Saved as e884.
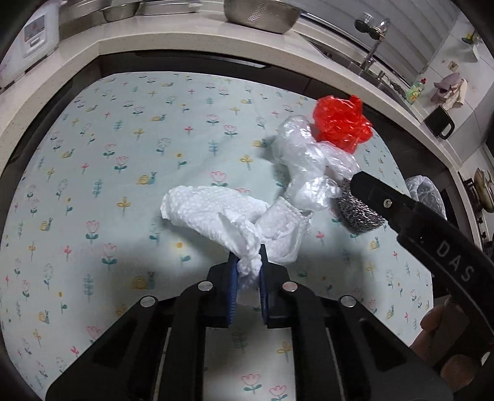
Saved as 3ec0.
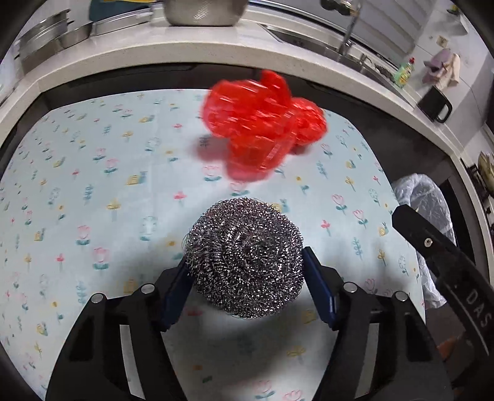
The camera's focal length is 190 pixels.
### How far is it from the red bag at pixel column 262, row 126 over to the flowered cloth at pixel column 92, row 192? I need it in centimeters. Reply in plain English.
Straight-line distance, the red bag at pixel column 262, row 126 to the flowered cloth at pixel column 92, row 192: 17.1 cm.

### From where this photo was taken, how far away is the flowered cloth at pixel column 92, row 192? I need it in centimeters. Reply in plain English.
The range from the camera to the flowered cloth at pixel column 92, row 192 is 14.2 cm.

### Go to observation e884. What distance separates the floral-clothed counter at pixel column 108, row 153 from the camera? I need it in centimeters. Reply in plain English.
The photo places the floral-clothed counter at pixel column 108, row 153 at a depth of 17.1 cm.

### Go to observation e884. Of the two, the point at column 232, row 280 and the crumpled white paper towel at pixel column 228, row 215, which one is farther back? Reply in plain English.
Checking the point at column 232, row 280 against the crumpled white paper towel at pixel column 228, row 215, the farther from the camera turns out to be the crumpled white paper towel at pixel column 228, row 215.

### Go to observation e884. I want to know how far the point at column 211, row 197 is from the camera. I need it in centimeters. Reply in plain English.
The point at column 211, row 197 sits 13.2 cm from the camera.

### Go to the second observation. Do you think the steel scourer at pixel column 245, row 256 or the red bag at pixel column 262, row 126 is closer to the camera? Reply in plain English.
Looking at the steel scourer at pixel column 245, row 256 and the red bag at pixel column 262, row 126, what sits nearer the lens is the steel scourer.

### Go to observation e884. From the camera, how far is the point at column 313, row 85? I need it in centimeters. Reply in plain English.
The depth of the point at column 313, row 85 is 37.3 cm.

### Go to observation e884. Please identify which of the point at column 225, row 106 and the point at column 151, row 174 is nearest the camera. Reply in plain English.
Comparing how far the point at column 225, row 106 and the point at column 151, row 174 are from the camera, the nearer is the point at column 151, row 174.

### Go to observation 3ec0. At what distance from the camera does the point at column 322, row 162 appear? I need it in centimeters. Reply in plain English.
Seen from the camera, the point at column 322, row 162 lies at a depth of 21.6 cm.

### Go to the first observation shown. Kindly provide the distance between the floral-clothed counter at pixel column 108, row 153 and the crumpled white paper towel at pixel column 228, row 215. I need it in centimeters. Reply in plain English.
The distance from the floral-clothed counter at pixel column 108, row 153 to the crumpled white paper towel at pixel column 228, row 215 is 17.0 cm.

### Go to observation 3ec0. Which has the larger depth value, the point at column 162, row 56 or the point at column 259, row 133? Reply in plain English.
Comparing the point at column 162, row 56 with the point at column 259, row 133, the object at greater depth is the point at column 162, row 56.

